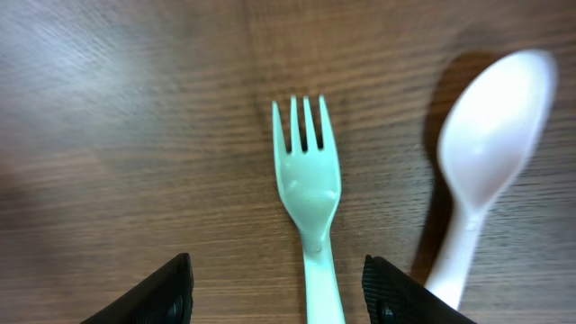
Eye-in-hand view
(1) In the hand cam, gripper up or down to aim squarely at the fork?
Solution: up
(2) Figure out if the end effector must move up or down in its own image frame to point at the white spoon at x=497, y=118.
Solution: up
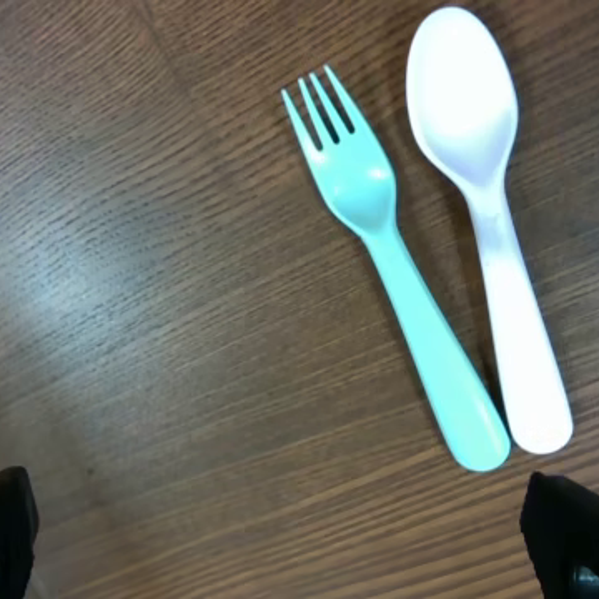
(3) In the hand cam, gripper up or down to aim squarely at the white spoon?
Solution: up
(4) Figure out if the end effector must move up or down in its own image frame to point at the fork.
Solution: up
